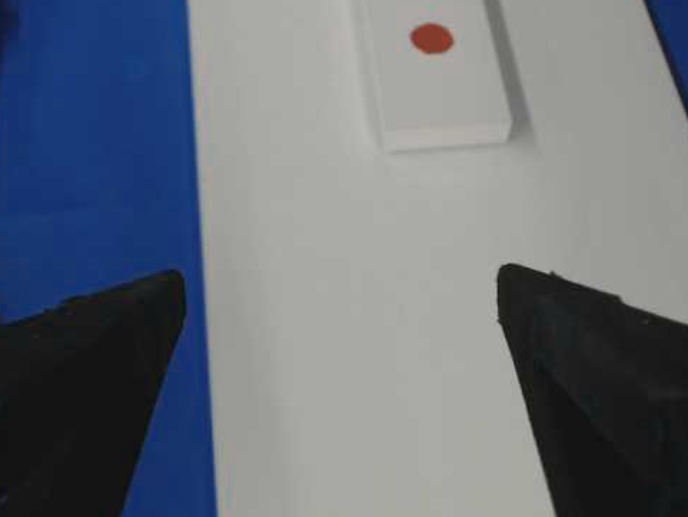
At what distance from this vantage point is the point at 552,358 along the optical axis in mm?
127

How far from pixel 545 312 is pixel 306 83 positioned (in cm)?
31.5

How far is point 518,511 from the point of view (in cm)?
33.0

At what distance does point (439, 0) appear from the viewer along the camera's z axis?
430 mm

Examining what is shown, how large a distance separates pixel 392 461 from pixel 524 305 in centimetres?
21.0

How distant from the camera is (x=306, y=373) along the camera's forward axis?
0.358 meters

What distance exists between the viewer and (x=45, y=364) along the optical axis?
0.327 feet

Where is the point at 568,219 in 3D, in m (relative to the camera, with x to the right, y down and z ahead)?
(0.094, -0.016, 0.389)

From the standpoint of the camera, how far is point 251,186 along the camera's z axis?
0.401 m

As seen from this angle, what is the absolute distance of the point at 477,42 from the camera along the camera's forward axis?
418 millimetres

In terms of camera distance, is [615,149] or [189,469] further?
[615,149]

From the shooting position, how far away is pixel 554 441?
0.135 meters

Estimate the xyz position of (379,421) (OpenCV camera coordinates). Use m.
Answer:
(0.013, 0.061, 0.348)

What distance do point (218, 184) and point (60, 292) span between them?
80 mm

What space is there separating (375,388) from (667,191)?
6.03 inches

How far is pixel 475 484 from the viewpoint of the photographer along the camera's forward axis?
13.19 inches

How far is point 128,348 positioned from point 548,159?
0.306 meters

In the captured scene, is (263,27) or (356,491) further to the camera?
(263,27)

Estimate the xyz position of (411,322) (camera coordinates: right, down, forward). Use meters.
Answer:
(0.027, 0.025, 0.368)

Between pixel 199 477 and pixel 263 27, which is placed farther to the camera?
pixel 263 27

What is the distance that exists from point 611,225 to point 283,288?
139mm
